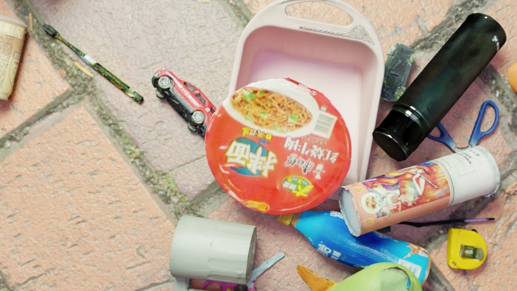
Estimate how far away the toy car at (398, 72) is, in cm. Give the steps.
Edge pixels: (404, 44), (386, 101)
Physical size across the view ~ 8.9 cm
Size in pixels = sqrt((404 - 386)**2 + (101 - 44)**2) = 60 px
Focal length ~ 540 px
Distance = focal length * physical size / size in pixels = 540 * 8.9 / 60 = 80.1 cm
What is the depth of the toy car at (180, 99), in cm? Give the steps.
Edge pixels: (153, 74), (206, 129)
Physical size across the view ~ 11.1 cm
Size in pixels = sqrt((206 - 153)**2 + (129 - 74)**2) = 76 px
Distance = focal length * physical size / size in pixels = 540 * 11.1 / 76 = 78.9 cm
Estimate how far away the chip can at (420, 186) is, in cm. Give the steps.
Edge pixels: (342, 213), (497, 164)
Physical size across the view ~ 22.4 cm
Size in pixels = sqrt((497 - 342)**2 + (213 - 164)**2) = 163 px
Distance = focal length * physical size / size in pixels = 540 * 22.4 / 163 = 74.2 cm
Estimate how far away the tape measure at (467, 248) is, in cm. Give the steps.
Edge pixels: (467, 229), (467, 270)
Physical size across the view ~ 6.0 cm
Size in pixels = 270 - 229 = 41 px
Distance = focal length * physical size / size in pixels = 540 * 6.0 / 41 = 79.0 cm
